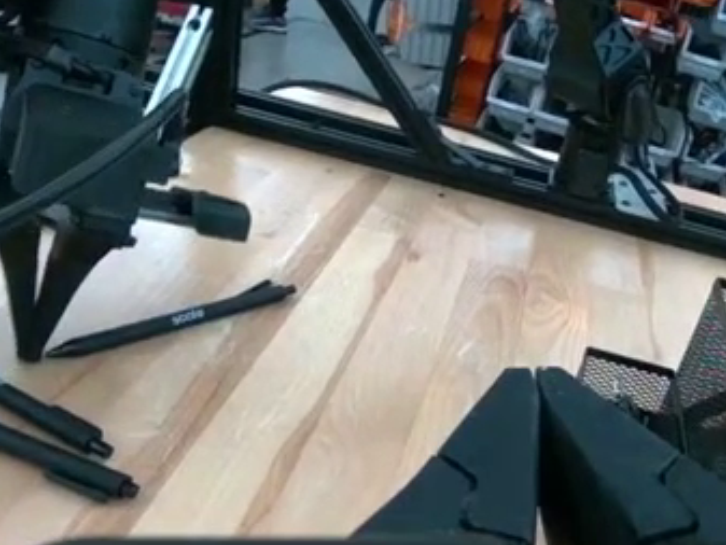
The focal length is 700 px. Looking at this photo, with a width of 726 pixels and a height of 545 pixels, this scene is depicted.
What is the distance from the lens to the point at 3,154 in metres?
0.35

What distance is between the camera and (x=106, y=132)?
0.33 meters

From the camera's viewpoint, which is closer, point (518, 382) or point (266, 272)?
point (518, 382)

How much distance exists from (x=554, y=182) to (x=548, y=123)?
158.2 cm

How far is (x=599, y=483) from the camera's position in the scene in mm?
66

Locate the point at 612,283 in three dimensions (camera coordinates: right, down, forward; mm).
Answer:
(196, 8, 524)

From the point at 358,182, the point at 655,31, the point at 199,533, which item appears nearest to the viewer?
the point at 199,533

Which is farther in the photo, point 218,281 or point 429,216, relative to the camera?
point 429,216

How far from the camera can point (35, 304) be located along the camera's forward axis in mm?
364

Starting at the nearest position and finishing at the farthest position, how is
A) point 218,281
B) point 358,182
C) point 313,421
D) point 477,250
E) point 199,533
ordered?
point 199,533, point 313,421, point 218,281, point 477,250, point 358,182

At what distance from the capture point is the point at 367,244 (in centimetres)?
52.2

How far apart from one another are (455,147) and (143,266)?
0.33 m

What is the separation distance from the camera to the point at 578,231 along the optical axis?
0.60 meters

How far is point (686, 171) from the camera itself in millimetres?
2034

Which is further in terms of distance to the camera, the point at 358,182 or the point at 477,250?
the point at 358,182

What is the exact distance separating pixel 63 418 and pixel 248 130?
39.8cm

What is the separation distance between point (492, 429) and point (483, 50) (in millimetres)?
2383

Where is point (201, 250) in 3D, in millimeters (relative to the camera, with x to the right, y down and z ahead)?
(-104, -14, 479)

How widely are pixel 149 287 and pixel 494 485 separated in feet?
1.29

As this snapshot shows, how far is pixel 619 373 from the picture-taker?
0.36m

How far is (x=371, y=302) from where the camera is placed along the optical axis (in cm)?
45.3

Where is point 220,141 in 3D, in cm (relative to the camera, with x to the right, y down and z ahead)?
(-12.5, -11.8, 65.2)

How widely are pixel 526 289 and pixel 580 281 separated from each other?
55 mm
